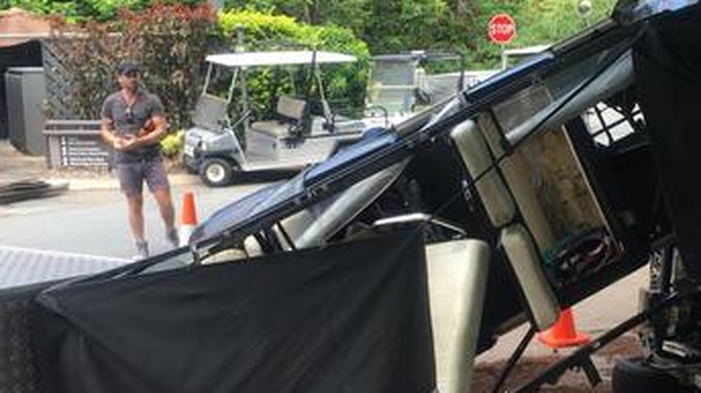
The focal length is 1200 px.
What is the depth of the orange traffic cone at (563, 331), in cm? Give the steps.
Endpoints: (538, 340), (576, 318)
True size ≈ 28.6 cm
Size in pixels = √((576 - 538)² + (340 - 318)²) = 44 px
Depth = focal length · true size / size in pixels = 1200 · 28.6 / 44 = 780.0 cm
